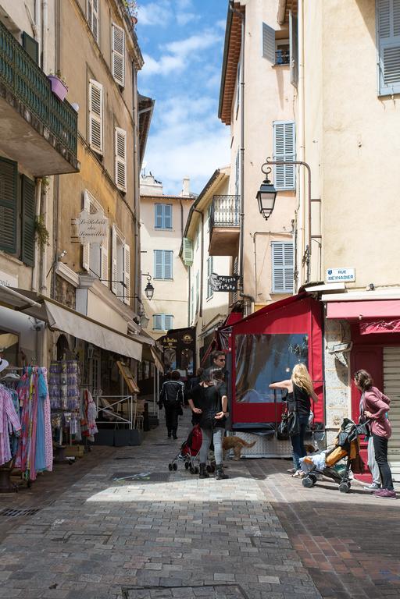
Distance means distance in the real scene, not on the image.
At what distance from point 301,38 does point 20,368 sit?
9.74 meters

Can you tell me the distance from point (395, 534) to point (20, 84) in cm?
814

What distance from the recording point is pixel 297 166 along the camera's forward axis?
61.5 ft

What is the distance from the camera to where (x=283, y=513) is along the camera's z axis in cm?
773

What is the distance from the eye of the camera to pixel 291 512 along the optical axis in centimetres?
782

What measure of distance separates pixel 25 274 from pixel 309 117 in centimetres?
627

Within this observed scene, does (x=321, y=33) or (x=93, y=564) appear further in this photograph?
(x=321, y=33)

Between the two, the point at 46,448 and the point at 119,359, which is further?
the point at 119,359

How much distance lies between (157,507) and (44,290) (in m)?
6.08

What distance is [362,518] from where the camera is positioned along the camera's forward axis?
25.0 feet

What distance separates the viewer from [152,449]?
14547 mm

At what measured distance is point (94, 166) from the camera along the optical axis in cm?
1783

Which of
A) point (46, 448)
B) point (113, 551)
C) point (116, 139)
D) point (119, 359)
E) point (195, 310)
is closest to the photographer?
point (113, 551)

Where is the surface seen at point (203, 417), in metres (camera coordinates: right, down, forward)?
(0.05, 1.68, 10.23)

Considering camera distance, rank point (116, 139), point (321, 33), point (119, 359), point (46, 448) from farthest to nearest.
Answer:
point (116, 139) > point (119, 359) > point (321, 33) > point (46, 448)

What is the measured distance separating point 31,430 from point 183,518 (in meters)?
2.75

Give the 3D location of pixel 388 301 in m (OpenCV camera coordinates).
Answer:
(2.90, 0.03, 11.09)

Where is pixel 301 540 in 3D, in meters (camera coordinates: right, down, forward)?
(0.92, 2.19, 6.56)

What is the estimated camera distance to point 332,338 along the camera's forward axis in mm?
12039

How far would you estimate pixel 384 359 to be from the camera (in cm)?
1155

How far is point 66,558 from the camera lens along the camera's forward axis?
19.0 feet

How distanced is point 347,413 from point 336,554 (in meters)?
5.93

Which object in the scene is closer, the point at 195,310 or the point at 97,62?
the point at 97,62
